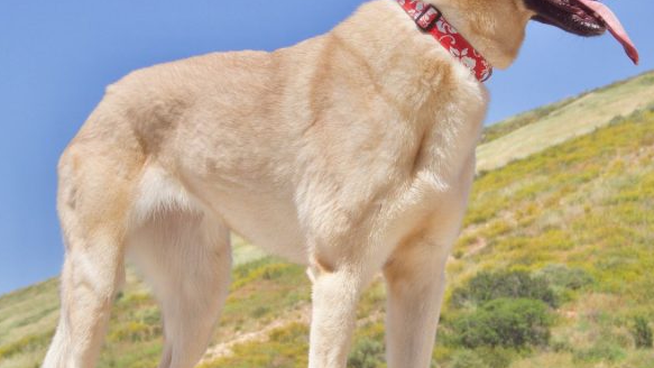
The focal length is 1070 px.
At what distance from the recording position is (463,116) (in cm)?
565

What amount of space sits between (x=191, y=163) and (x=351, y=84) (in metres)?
1.19

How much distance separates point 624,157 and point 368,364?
61.9ft

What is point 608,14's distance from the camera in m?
5.68

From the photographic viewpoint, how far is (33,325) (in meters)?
39.3

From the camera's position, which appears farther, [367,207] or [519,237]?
[519,237]

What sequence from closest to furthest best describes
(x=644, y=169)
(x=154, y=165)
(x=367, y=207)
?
(x=367, y=207) < (x=154, y=165) < (x=644, y=169)

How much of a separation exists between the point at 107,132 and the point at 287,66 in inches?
50.1

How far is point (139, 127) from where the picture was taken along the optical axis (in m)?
6.59

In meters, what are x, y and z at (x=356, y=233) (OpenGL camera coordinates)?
(0.15, -0.26, -5.51)

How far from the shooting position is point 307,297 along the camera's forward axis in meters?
27.8

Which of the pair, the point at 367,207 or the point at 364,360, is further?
the point at 364,360

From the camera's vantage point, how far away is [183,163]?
21.1ft

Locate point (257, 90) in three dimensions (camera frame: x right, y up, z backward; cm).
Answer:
(-40, 54, -622)

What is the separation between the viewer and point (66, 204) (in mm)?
6912

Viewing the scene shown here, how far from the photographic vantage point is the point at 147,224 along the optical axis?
6.81m

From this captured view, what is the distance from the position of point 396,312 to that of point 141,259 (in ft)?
6.09

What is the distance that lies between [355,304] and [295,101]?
3.94 feet

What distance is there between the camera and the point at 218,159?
6.24 meters

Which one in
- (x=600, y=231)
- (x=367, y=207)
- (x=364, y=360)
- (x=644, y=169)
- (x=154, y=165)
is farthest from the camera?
(x=644, y=169)

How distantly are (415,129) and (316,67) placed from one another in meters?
0.76

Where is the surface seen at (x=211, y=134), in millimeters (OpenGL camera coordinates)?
(-674, 292, -6294)

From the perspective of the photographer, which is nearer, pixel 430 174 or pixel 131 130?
pixel 430 174
